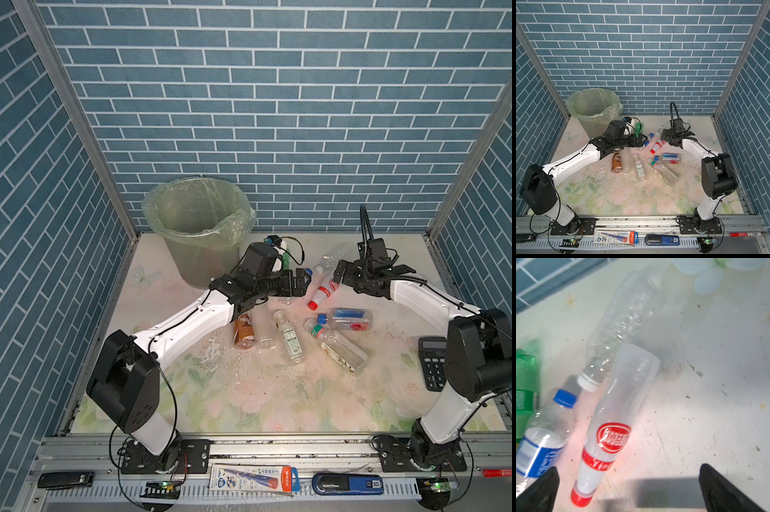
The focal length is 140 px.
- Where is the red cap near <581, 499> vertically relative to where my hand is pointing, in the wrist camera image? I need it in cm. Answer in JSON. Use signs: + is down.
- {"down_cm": 11.5}
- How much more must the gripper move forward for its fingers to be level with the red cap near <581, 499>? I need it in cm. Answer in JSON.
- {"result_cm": 4.6}
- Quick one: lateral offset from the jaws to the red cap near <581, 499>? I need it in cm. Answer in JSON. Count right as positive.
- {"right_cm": -5.9}
